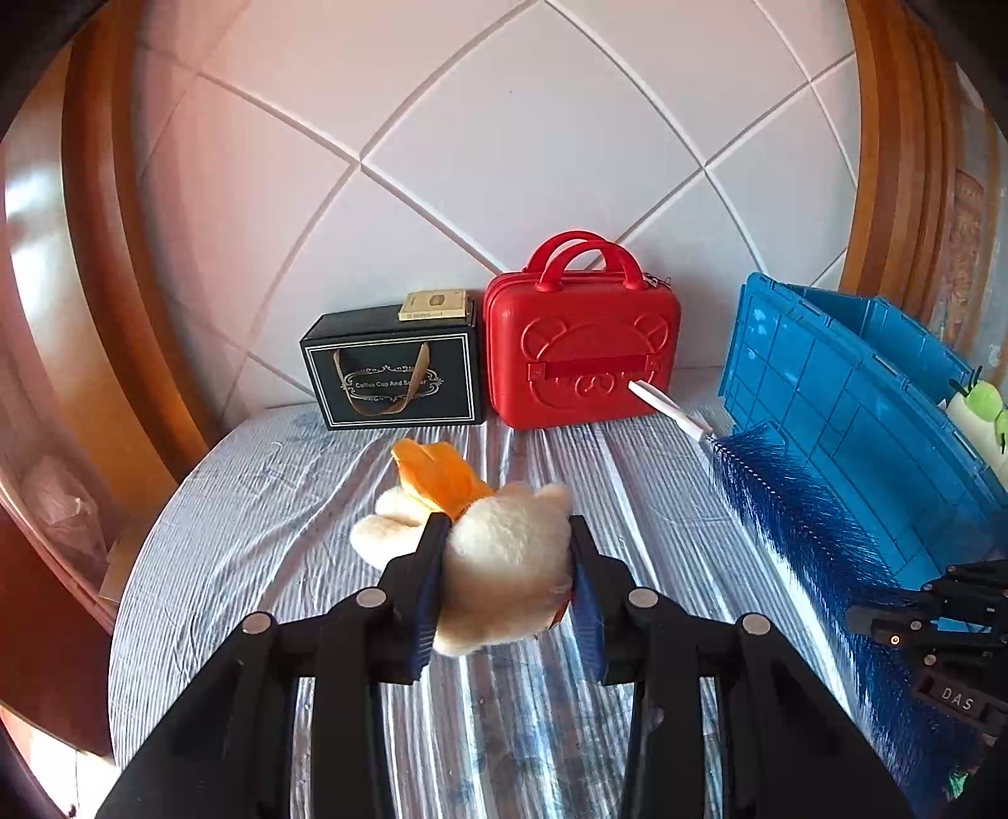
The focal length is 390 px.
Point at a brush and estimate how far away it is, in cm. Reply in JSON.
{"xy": [820, 538], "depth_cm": 15.7}
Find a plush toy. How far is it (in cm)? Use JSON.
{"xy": [505, 564], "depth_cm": 9.8}
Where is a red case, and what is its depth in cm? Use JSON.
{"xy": [565, 336], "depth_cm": 51.3}
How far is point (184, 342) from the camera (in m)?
0.59
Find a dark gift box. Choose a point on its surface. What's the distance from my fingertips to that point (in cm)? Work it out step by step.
Where the fingertips would meet: at (502, 527), depth ≈ 13.1 cm
Dark gift box: at (376, 368), depth ≈ 57.0 cm
Forward = object depth − fingertip depth = 57.0 − 13.1 = 43.9 cm
Right of the fingertips ≈ -19.4 cm
Down from the fingertips ≈ -12.5 cm
Straight-line distance = √(forward² + right² + down²) = √(43.9² + (-19.4)² + (-12.5)²) = 49.6 cm
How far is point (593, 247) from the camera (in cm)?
47.1
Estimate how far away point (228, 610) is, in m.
0.37
